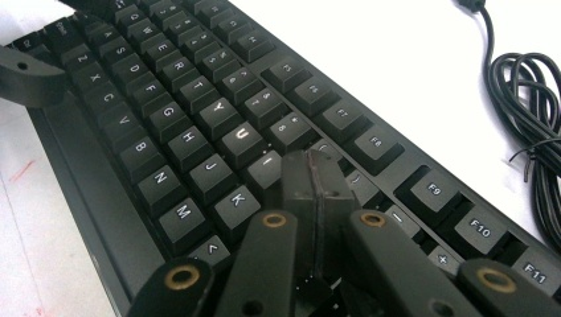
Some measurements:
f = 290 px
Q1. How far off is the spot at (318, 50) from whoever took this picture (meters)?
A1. 0.179m

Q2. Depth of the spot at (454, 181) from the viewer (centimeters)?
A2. 10.9cm

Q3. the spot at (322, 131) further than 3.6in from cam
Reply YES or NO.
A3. YES

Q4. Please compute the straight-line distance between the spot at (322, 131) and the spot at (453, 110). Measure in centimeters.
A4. 8.0cm

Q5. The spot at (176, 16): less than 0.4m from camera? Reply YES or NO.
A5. YES

